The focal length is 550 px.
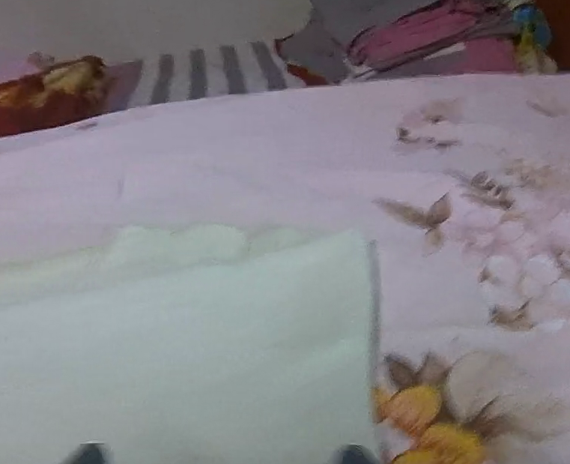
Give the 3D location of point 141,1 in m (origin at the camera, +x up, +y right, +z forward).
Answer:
(0.773, -0.445, 1.693)

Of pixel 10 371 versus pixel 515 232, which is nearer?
pixel 10 371

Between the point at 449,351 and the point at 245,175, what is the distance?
0.194 meters

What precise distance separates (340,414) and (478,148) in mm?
268

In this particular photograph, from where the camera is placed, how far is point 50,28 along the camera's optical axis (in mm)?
1673

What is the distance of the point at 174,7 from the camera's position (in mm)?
1723

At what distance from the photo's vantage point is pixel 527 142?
408 mm

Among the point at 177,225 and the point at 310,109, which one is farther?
the point at 310,109

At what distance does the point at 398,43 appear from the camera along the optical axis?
4.018 feet

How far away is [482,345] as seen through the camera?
235 mm

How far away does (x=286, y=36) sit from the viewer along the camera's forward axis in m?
1.753

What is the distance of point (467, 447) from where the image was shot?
19.4 centimetres

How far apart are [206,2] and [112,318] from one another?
5.526ft

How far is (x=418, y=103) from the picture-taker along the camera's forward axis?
1.555 ft

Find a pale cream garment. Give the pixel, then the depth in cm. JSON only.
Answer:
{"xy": [150, 343], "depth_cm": 24.3}

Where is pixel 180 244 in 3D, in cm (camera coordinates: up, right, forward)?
(-0.7, -5.8, 30.9)

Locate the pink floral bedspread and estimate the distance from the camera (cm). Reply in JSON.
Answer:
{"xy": [562, 178], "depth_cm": 35.9}

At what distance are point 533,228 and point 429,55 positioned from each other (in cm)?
100.0

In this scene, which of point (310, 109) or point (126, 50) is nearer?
point (310, 109)
